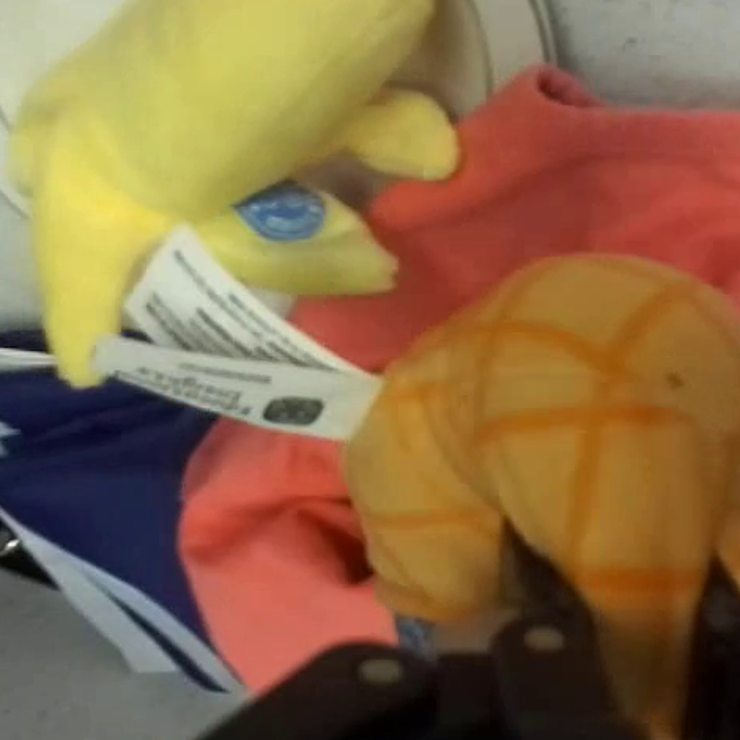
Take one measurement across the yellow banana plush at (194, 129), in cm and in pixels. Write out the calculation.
Physical size ~ 9.2 cm
Endpoints: (19, 187), (411, 59)
Size in the image = sqrt((411 - 19)**2 + (187 - 59)**2) = 412 px
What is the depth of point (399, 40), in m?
0.23
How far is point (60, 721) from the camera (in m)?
0.49
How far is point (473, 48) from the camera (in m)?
0.26
